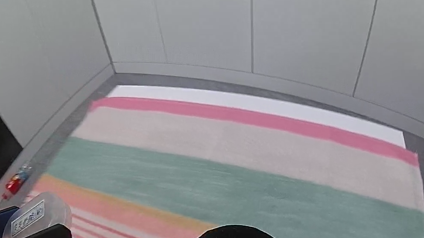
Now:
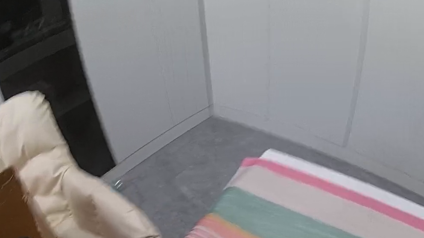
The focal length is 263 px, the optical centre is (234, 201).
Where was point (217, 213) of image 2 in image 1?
[48, 172]
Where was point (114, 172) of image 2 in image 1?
[22, 157]
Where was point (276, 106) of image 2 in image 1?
[172, 46]
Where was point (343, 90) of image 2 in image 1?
[237, 12]
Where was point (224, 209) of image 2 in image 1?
[55, 165]
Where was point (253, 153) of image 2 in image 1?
hidden
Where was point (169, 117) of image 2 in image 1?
[67, 85]
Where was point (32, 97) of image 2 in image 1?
out of view
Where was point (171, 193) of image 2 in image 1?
hidden
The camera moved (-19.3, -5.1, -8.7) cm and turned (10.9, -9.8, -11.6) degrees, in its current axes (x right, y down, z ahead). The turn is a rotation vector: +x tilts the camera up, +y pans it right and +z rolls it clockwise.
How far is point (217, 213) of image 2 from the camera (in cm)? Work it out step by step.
Same point in image 1: (48, 172)
Lens distortion: too large to triangulate
Estimated depth ≈ 48.1 cm
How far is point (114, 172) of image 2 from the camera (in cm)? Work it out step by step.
Same point in image 1: (22, 157)
Lens distortion: too large to triangulate
Estimated depth ≈ 125.7 cm
